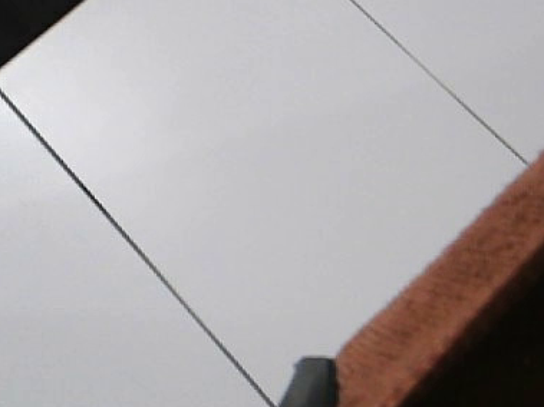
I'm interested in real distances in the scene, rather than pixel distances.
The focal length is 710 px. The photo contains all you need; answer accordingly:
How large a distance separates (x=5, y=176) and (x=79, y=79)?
143mm

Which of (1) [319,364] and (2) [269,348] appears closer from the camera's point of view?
(1) [319,364]

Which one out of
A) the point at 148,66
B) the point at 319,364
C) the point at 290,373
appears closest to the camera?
the point at 319,364

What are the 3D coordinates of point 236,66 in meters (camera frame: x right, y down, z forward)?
(-0.042, -0.162, 0.853)

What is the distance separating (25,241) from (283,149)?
30.7 cm

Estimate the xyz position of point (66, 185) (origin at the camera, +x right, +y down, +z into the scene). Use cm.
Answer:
(-23.4, -2.0, 84.2)

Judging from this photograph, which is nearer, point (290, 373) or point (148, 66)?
point (290, 373)

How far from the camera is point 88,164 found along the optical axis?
84.4 centimetres

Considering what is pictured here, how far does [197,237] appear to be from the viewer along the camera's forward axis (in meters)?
0.797

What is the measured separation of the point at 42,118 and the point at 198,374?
360 millimetres

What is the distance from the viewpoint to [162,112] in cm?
85.0

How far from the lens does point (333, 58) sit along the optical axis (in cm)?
83.7

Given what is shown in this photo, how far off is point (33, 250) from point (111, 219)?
0.090 metres

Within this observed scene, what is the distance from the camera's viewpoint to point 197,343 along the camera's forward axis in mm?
761

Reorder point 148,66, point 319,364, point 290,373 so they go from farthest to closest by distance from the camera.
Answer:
point 148,66, point 290,373, point 319,364

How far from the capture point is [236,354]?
0.751 meters

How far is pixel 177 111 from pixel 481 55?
1.181ft

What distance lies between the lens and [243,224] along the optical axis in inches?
31.23

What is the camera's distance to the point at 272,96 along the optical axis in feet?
2.738

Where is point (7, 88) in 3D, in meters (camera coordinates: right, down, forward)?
(-0.313, -0.138, 0.891)

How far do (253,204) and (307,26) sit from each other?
0.753ft

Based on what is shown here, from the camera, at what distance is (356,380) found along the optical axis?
0.103m

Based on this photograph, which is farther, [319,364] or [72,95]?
[72,95]
